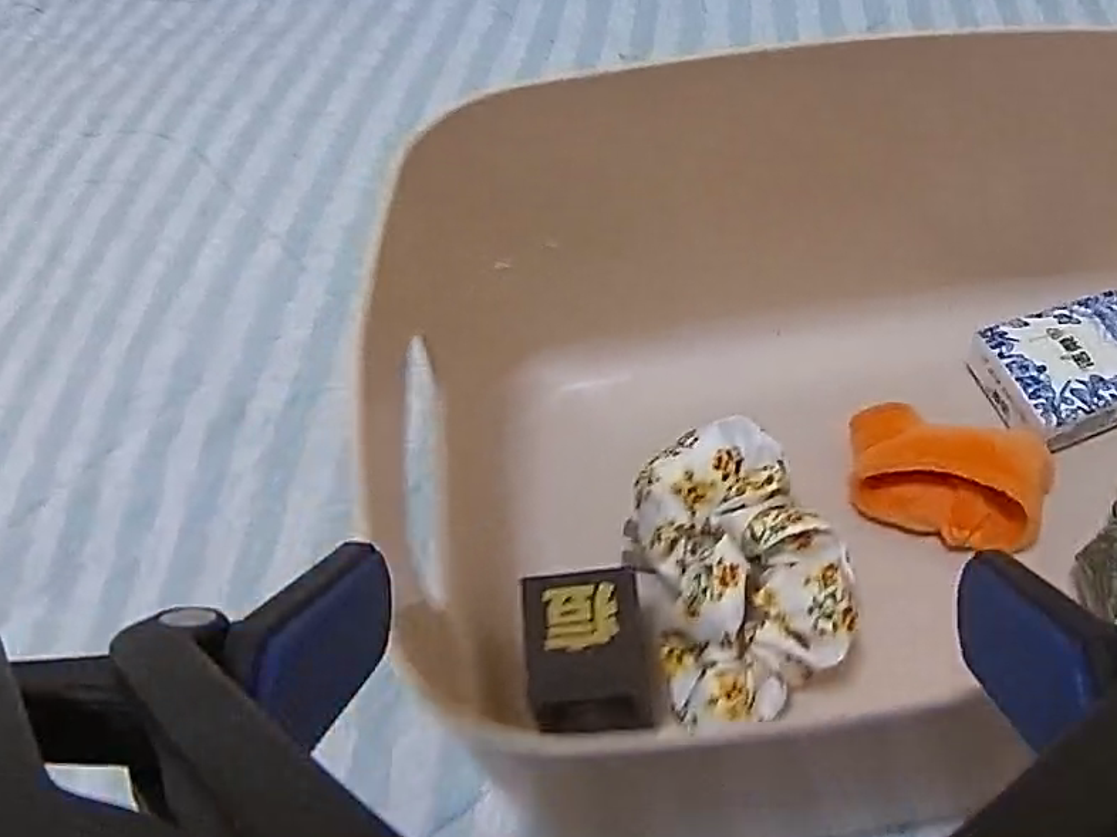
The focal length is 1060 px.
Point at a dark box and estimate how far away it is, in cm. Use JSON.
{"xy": [584, 644], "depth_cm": 26.9}
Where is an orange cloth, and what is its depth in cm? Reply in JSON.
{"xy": [945, 482], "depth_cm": 32.0}
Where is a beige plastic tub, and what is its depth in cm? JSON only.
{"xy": [961, 90], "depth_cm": 32.7}
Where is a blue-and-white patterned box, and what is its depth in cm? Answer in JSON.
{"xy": [1076, 363], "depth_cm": 34.3}
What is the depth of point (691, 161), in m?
0.33
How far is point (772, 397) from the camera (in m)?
0.36
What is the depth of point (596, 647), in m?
0.27
